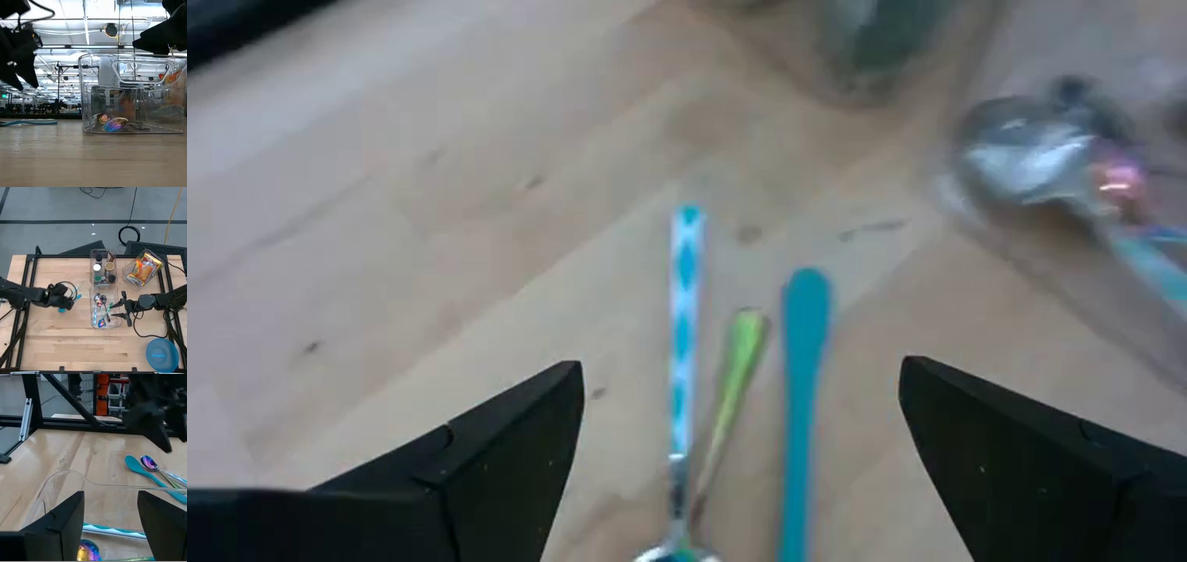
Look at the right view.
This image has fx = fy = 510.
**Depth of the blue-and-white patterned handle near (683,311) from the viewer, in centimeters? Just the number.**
20.1

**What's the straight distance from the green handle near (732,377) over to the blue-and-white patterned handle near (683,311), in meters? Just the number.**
0.032

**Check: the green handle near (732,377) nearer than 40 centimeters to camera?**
yes

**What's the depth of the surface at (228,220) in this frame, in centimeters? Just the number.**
21.6

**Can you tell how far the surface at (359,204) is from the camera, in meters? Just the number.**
0.219

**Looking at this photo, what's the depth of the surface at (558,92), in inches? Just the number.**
9.5

